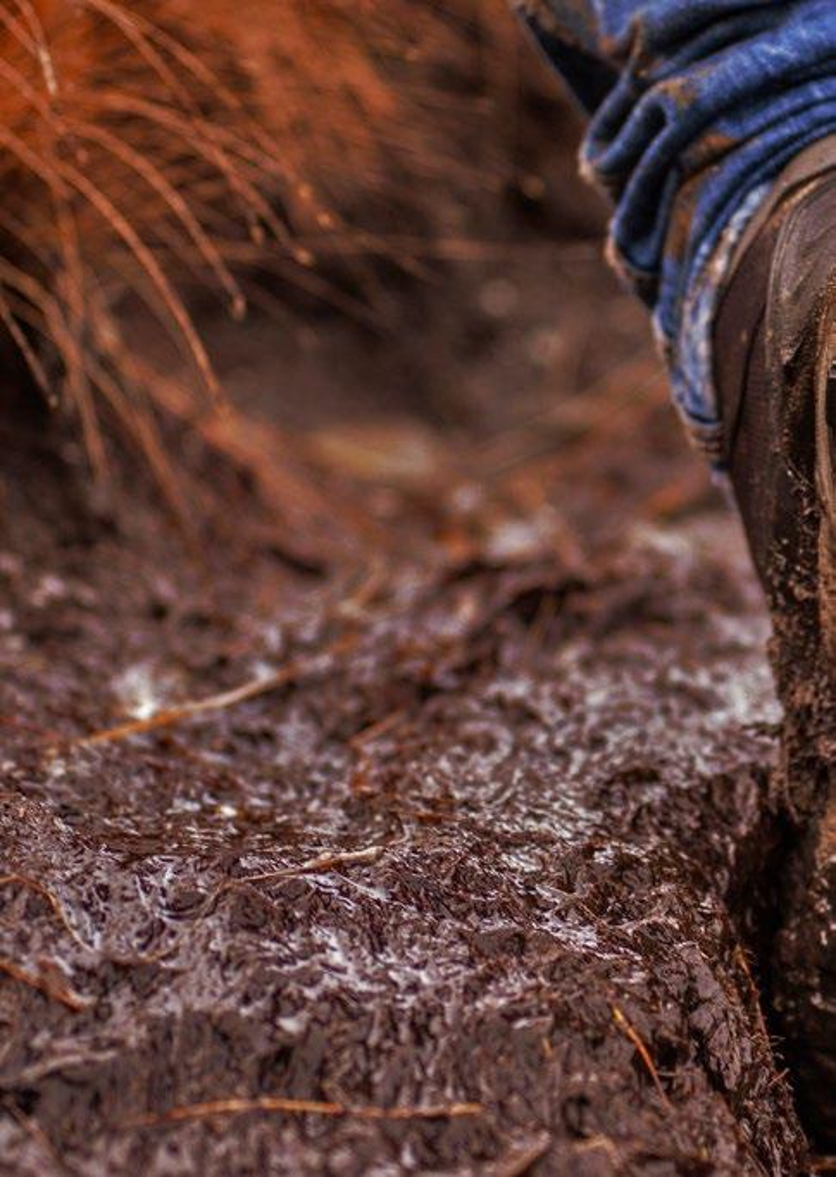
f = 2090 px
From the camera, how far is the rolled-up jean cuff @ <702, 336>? 77.5 cm
